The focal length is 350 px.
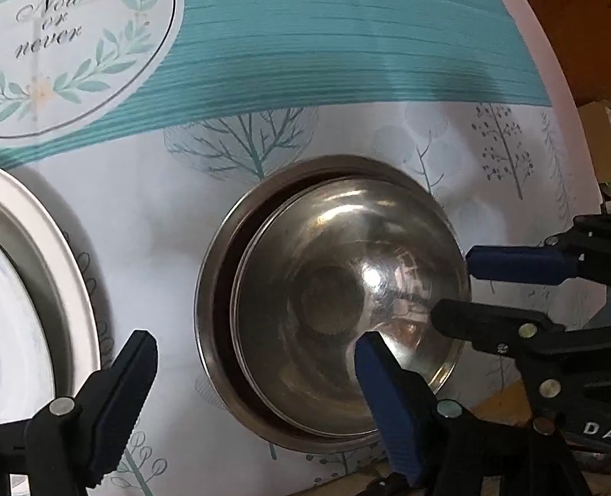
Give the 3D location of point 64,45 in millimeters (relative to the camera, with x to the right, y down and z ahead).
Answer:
(-156, -140, 167)

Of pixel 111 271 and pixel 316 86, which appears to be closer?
pixel 111 271

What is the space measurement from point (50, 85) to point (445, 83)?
11.88 inches

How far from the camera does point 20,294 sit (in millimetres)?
136

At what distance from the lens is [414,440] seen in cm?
7.1

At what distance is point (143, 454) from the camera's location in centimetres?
17.4

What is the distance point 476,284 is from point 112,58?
0.309 meters

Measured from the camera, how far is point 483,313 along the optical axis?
0.126 meters

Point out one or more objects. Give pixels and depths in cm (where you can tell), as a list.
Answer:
- table (369,31): 24.1 cm
- steel bowl (341,306)
- white plate (47,226): 14.8 cm
- steel plate (213,260): 14.4 cm

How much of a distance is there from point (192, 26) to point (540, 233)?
349mm

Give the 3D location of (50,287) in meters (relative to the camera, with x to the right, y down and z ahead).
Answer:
(-0.133, 0.021, 0.149)

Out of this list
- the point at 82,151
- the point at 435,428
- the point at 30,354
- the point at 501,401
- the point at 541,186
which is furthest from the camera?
the point at 541,186

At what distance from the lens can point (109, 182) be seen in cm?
17.7

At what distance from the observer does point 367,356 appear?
0.108 meters

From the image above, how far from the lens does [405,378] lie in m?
0.091

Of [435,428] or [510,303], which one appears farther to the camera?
[510,303]

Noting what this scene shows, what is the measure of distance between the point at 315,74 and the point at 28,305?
22.7 centimetres

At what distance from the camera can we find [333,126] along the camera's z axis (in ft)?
0.734
